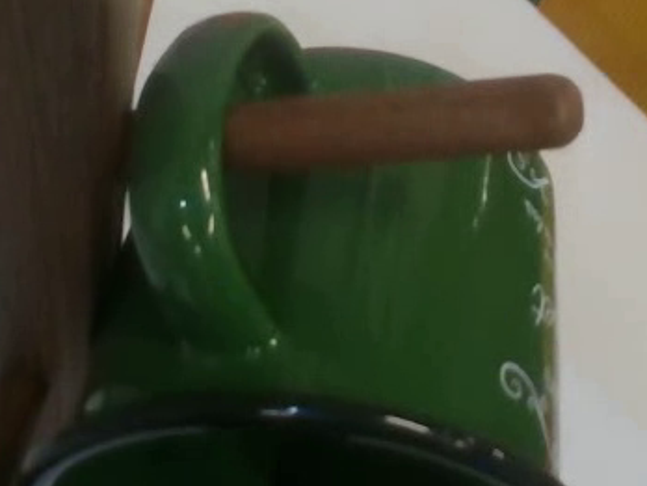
Need depth of the surface at (140, 231) from the camera.

148 millimeters, roughly.

Guess how far the surface at (603, 231) is from the lens.

The surface at (603, 231) sits about 484 millimeters away.

Need depth of the surface at (564, 406) from the camera.

Looks like 442 millimeters.

Distance of the surface at (415, 229) from the lens?

168 millimeters, roughly.

Please tell me whether the surface at (462, 432) or the surface at (422, 43) is farther from the camera.

Probably the surface at (422, 43).

The surface at (298, 265) — depth?

Estimated at 161 millimeters.

